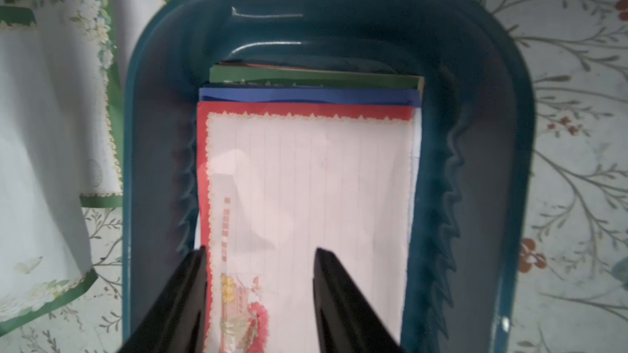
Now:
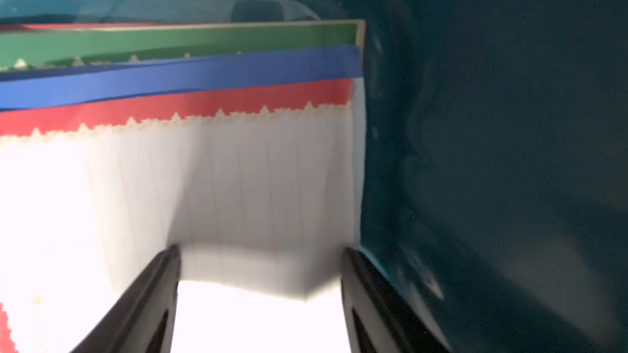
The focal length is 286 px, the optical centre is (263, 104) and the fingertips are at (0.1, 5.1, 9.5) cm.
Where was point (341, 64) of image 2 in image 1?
[408, 98]
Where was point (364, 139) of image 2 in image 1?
[420, 142]
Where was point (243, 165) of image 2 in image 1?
[345, 146]
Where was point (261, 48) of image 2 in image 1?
[360, 89]
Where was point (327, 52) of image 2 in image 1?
[400, 91]
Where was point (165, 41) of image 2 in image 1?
[311, 81]
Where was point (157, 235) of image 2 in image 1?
[291, 178]
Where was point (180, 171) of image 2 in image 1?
[309, 144]
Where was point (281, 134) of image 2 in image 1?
[368, 132]
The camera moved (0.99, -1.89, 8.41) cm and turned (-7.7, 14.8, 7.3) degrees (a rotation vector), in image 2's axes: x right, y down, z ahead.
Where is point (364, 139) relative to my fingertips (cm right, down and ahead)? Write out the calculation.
In image 1: (420, 142)
Lens distortion: small, but non-square pixels can throw off triangulation
Depth by eye ≈ 9.3 cm
Right of the camera = (x − centre x) × depth / focal length = (364 − 263) × 9.3 / 286 = 3.3 cm
Down from the camera = (y − centre y) × depth / focal length = (139 − 104) × 9.3 / 286 = 1.1 cm
From the fingertips = (right, down, depth) − fingertips = (3.3, 1.1, 9.3) − (0.1, 5.1, 9.5) = (3.2, -4.0, -0.2) cm
Between the fingers? no
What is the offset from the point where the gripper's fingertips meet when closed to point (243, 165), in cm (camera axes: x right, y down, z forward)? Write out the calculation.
In image 1: (345, 146)
Lens distortion: small
With the camera's turn undone = (345, 146) rotated by (7.7, -14.8, -7.3) degrees = (271, 101)
Disparity in y = 101 − 165 = -64 px
Pixels from centre = 101 − 104 = -3 px
Depth = (focal length × move down − pixels from centre × move ahead) / disparity = (286 × (-1.89) − (-3) × 8.41) / (-64) = (-540.54 − (-25.23)) / (-64) = -515.31 / (-64) = 8.1 cm
Right of the camera = (x − centre x) × depth / focal length = (243 − 263) × 8.1 / 286 = -0.6 cm
Down from the camera = (y − centre y) × depth / focal length = (165 − 104) × 8.1 / 286 = 1.7 cm
From the fingertips = (right, down, depth) − fingertips = (-0.6, 1.7, 8.1) − (0.1, 5.1, 9.5) = (-0.7, -3.4, -1.4) cm
Between the fingers? no
